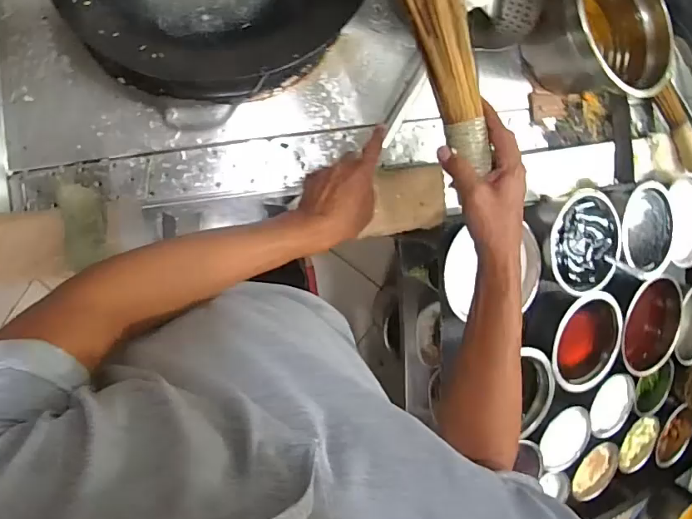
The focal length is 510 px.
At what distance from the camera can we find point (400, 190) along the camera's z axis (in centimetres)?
75.5

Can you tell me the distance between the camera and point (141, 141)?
0.695m

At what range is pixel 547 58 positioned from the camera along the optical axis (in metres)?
0.791

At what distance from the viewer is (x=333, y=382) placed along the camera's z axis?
1.176 feet

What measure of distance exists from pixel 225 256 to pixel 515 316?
0.288 meters

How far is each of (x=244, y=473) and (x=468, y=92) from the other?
1.327 feet

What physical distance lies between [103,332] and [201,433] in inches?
6.70

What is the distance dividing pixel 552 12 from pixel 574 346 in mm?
522

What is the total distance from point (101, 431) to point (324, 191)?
0.393 m

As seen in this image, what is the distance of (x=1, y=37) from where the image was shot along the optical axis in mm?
604

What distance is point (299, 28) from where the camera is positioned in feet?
1.926

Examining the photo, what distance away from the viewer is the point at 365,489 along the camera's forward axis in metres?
0.255

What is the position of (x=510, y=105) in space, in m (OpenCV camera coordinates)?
(0.291, -0.242, 0.813)

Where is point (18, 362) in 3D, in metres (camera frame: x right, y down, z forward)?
(-0.191, 0.070, 0.260)

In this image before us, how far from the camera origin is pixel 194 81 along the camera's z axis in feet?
1.818

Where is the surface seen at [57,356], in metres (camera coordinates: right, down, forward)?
(-0.178, 0.068, 0.285)

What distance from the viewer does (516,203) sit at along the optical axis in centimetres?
48.5
